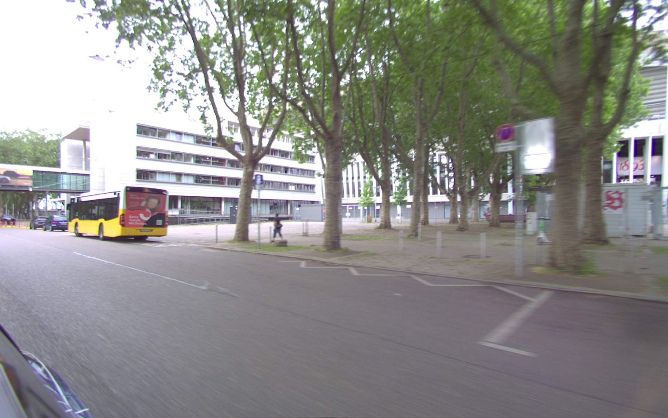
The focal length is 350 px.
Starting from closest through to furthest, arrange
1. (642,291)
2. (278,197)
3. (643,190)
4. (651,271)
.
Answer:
(642,291) → (651,271) → (643,190) → (278,197)

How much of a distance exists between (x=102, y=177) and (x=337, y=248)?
163 ft

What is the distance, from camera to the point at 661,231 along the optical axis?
16757 mm

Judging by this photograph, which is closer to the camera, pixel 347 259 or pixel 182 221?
pixel 347 259

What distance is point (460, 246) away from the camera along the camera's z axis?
619 inches

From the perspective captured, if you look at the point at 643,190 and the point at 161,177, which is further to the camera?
the point at 161,177

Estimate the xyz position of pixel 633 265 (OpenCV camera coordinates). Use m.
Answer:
(8.59, 1.59, 9.79)

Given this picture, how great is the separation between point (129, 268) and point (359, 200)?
67.3 m

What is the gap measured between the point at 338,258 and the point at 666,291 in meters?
8.49

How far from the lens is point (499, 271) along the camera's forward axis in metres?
8.93

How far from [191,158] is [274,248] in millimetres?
41273

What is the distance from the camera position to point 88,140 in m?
56.7

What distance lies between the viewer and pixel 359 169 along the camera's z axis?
75.0 metres

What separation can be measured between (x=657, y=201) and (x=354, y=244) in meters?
14.8

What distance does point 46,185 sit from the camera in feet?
163

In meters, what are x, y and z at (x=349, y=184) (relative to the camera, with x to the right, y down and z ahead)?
(4.58, -5.05, 77.05)

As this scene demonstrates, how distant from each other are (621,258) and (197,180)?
52.7 m

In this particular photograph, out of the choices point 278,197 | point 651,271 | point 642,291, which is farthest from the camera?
point 278,197

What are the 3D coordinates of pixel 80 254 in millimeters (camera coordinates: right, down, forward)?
(-9693, 1769, 13573)

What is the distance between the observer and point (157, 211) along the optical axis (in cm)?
1988

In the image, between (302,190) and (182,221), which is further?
(302,190)

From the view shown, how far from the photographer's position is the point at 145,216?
19202 mm

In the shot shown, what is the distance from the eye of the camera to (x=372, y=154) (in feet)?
105
